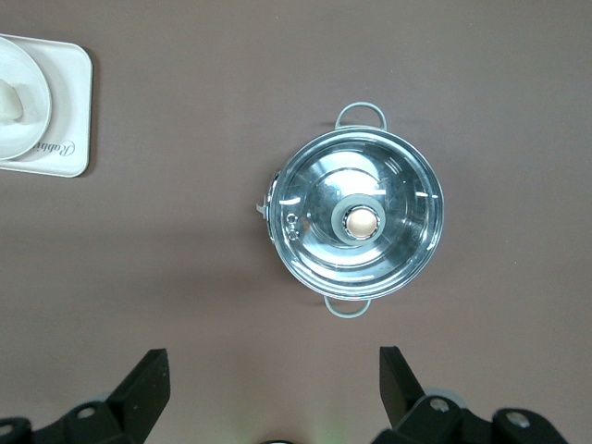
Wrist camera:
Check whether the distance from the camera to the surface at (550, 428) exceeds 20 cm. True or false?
False
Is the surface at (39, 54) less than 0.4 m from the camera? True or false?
False
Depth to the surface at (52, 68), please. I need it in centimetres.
About 59.2 cm
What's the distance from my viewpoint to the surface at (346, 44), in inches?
About 22.9 in
